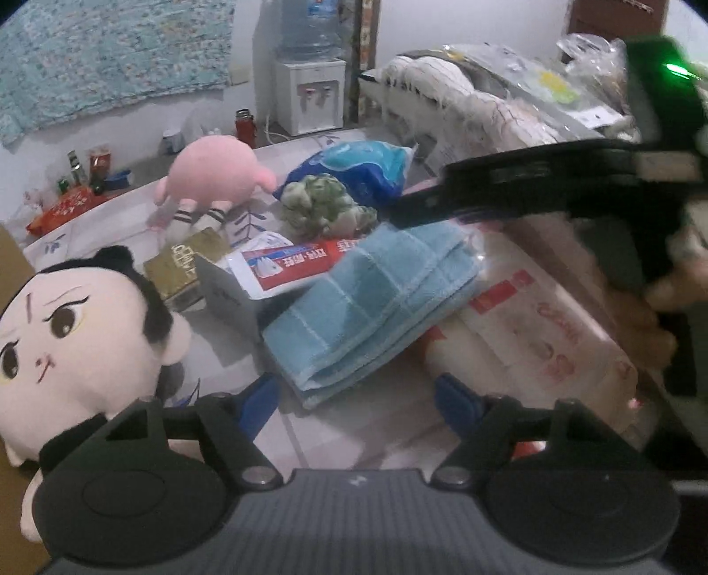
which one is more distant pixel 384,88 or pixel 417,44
Pixel 417,44

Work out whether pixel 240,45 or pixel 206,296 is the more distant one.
Pixel 240,45

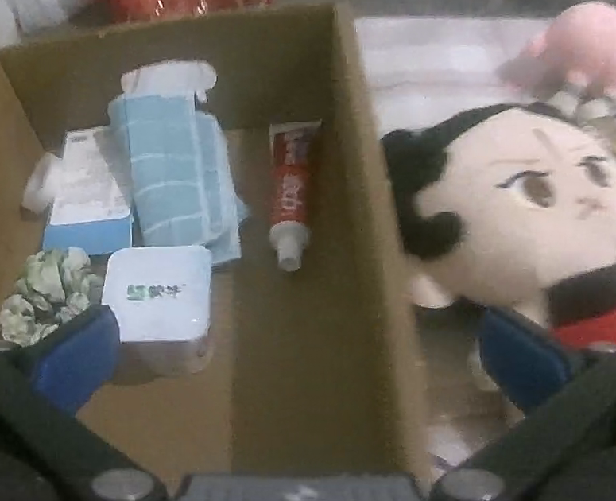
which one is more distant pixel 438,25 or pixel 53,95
Pixel 438,25

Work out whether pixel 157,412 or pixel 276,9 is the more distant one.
Pixel 276,9

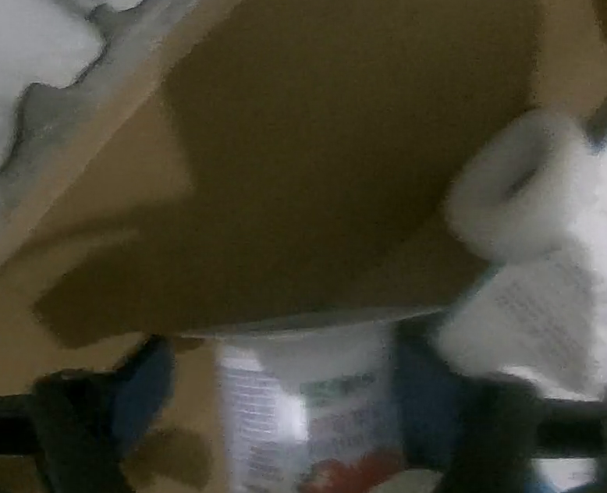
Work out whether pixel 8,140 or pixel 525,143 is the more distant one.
Pixel 8,140

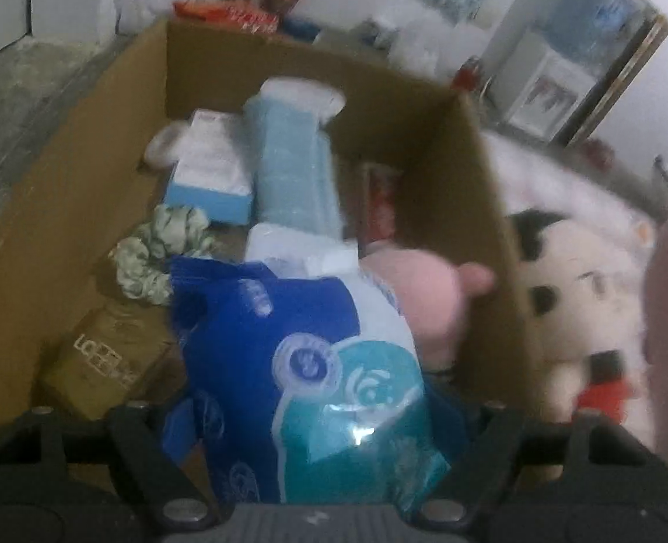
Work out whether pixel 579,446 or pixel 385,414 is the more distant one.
Pixel 385,414

